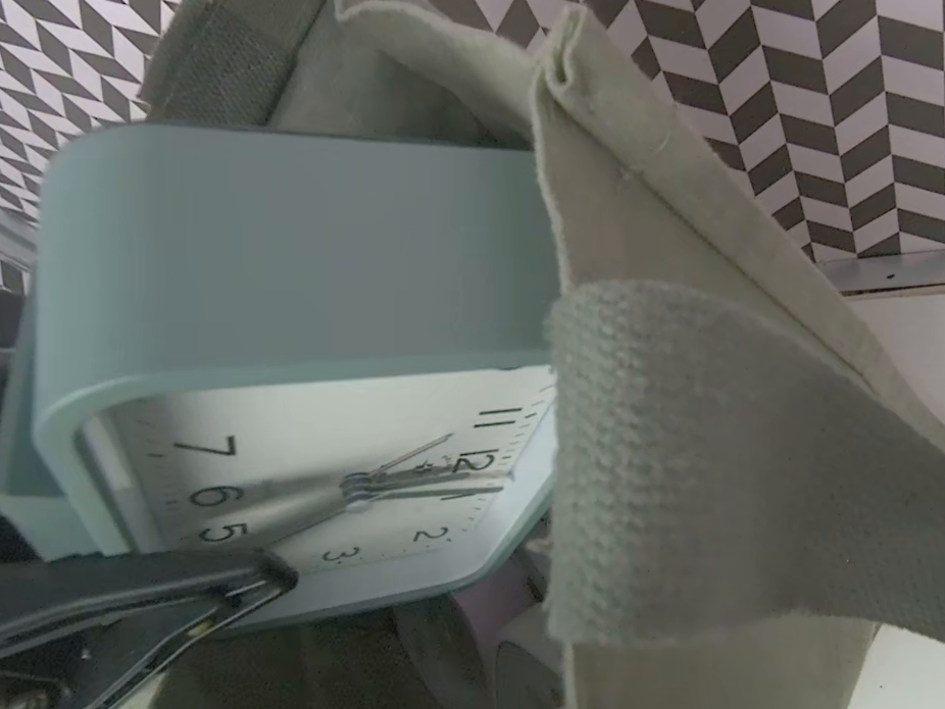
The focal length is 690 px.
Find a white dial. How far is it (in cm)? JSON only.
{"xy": [264, 463], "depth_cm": 13.9}
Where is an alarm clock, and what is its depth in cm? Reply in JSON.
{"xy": [285, 378], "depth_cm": 10.6}
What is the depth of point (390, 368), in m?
0.11
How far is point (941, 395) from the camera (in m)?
0.37
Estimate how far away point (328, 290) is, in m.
0.11
